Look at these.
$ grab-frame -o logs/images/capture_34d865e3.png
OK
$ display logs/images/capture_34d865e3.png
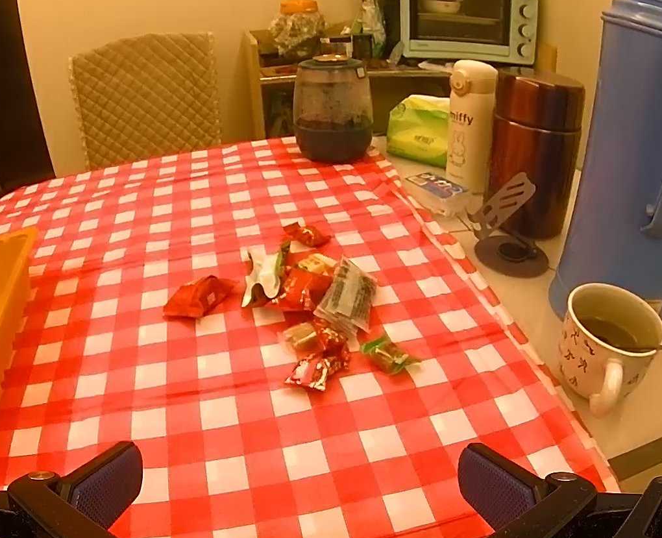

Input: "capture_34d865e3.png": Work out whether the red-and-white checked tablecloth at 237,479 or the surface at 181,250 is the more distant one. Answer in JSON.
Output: {"value": "surface at 181,250"}
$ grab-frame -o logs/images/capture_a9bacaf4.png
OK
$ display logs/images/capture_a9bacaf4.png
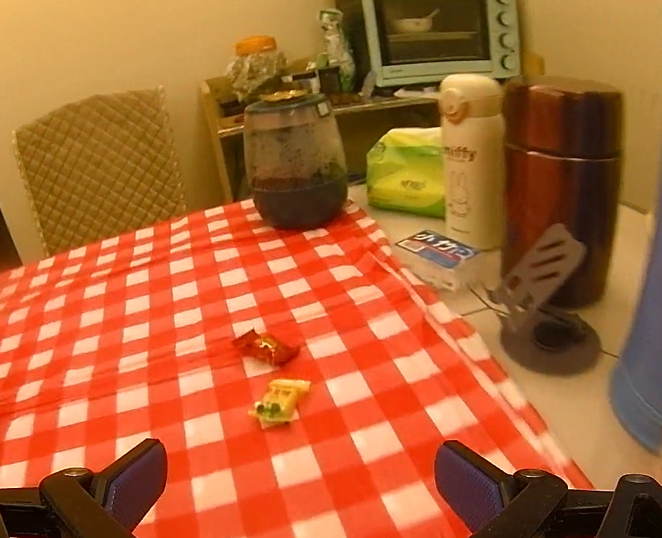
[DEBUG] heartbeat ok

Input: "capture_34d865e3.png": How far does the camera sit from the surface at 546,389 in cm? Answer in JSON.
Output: {"value_cm": 35.5}
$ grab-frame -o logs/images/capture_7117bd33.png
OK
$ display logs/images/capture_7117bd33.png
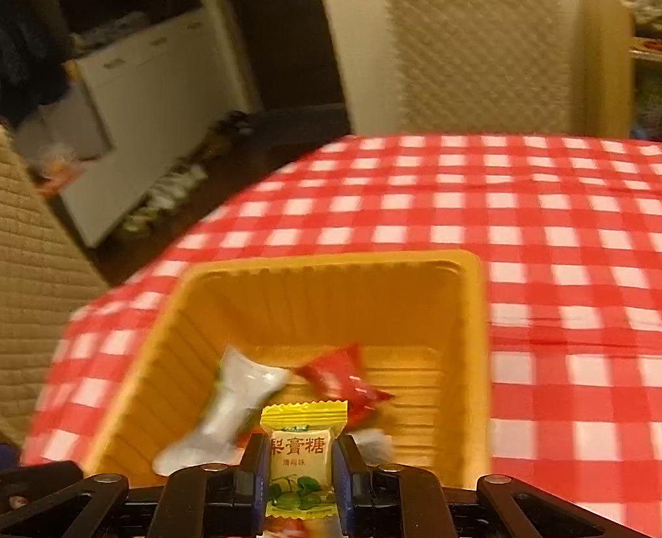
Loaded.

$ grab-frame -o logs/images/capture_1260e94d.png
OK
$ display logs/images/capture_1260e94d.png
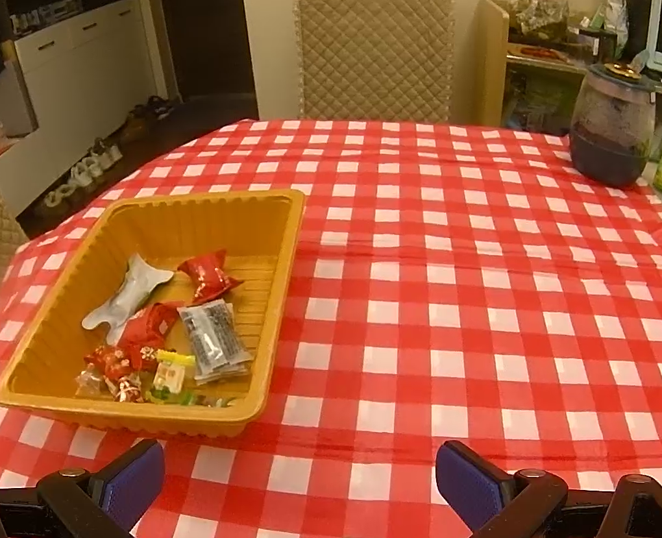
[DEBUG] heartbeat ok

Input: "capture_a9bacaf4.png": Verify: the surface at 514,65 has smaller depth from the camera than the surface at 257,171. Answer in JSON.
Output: {"value": false}
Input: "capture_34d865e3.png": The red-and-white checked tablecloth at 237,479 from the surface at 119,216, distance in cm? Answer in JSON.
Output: {"value_cm": 46.8}
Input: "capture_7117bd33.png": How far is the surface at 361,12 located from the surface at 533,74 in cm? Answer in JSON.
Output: {"value_cm": 53.6}
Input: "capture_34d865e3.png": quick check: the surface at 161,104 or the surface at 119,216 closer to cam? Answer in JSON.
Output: {"value": "surface at 119,216"}
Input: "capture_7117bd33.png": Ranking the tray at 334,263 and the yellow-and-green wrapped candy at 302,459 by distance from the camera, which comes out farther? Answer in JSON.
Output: {"value": "tray"}
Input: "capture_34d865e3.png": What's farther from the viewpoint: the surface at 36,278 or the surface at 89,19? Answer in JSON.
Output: {"value": "surface at 89,19"}
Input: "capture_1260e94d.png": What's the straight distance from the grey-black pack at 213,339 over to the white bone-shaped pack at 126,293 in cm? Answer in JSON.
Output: {"value_cm": 11.7}
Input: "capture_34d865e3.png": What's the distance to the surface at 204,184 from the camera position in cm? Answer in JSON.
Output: {"value_cm": 70.5}
